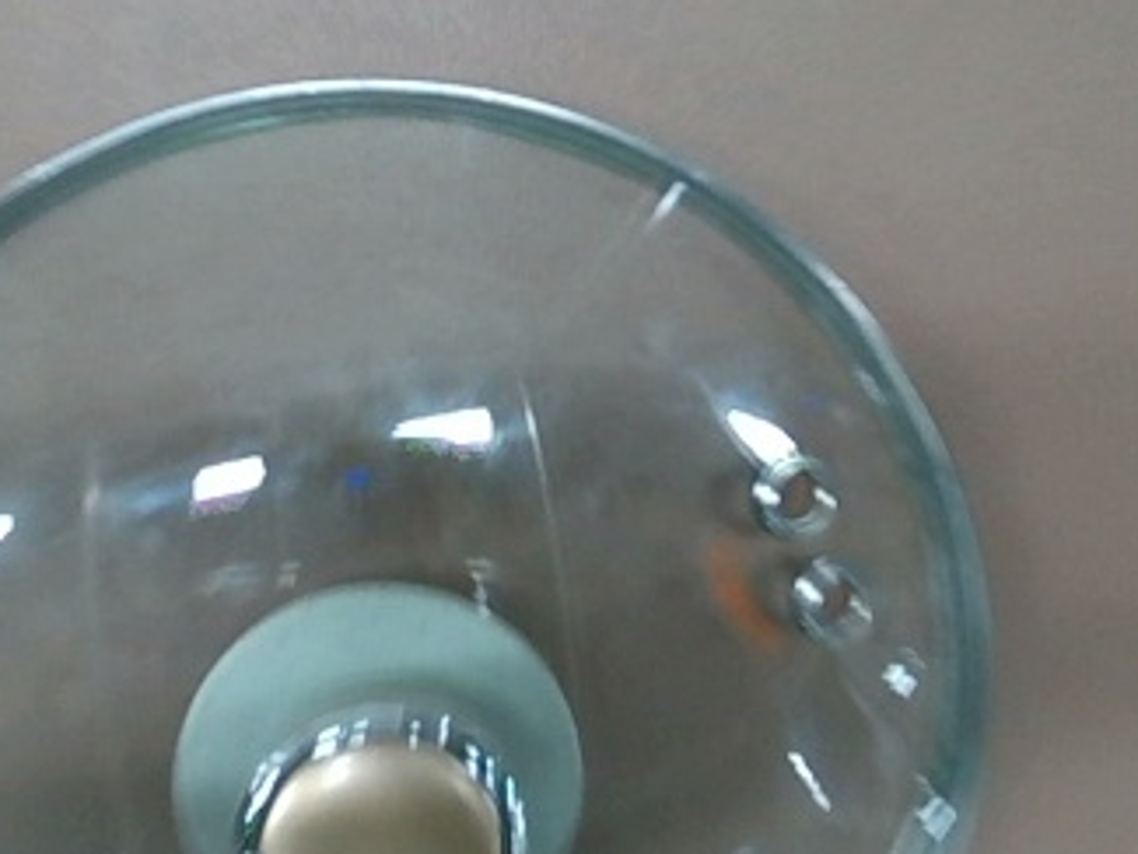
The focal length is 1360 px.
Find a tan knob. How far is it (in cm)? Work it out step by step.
Position in the image: (383, 838)
Edges: (260, 848), (498, 848)
Apparent size = 498 - 260 = 238 px
True size ~ 3.6 cm
Distance = focal length * true size / apparent size = 1360 * 3.6 / 238 = 20.6 cm
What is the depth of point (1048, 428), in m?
0.253
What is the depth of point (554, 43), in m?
0.233
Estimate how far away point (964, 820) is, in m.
0.274
